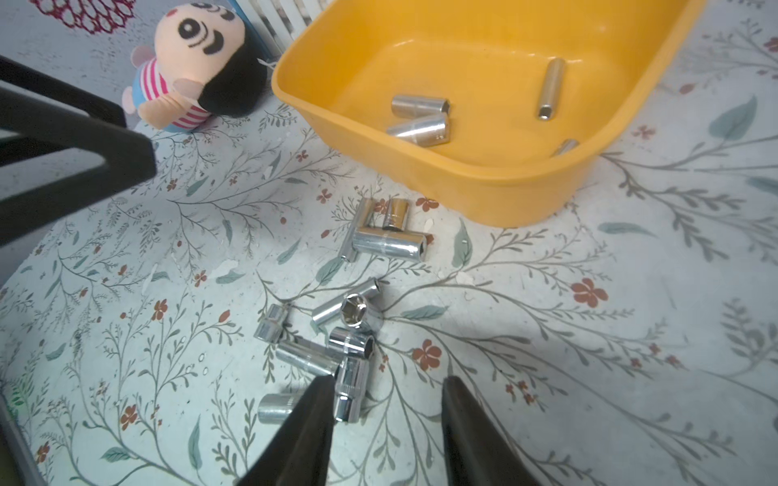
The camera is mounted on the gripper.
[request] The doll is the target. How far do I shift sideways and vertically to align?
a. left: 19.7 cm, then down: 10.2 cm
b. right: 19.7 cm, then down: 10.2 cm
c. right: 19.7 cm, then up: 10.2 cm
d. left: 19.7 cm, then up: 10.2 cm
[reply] d.
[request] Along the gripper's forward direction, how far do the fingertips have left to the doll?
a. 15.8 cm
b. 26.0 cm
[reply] b.
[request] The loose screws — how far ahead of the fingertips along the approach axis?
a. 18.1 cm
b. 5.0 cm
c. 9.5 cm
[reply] c.
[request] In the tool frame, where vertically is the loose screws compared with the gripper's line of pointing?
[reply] Up: 0.5 cm.
